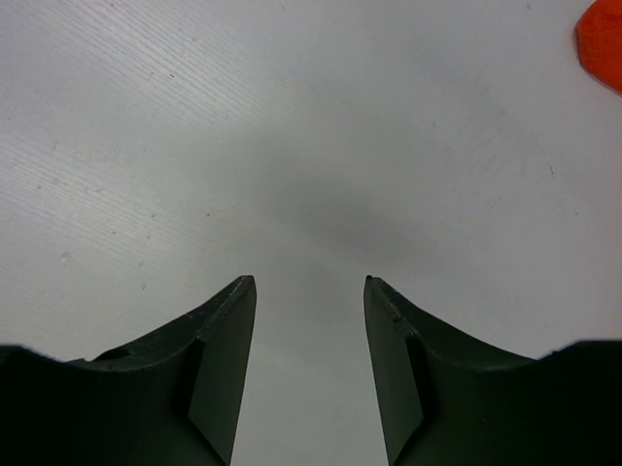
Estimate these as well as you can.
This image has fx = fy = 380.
How far to the left or right of where the gripper is pointing is the orange cloth at [599, 28]? No need to be exact. Answer: Right: 21 cm
Advance the TCP 30 cm along its approach direction: would it remain short of the orange cloth at [599, 28]? Yes or no? Answer: No
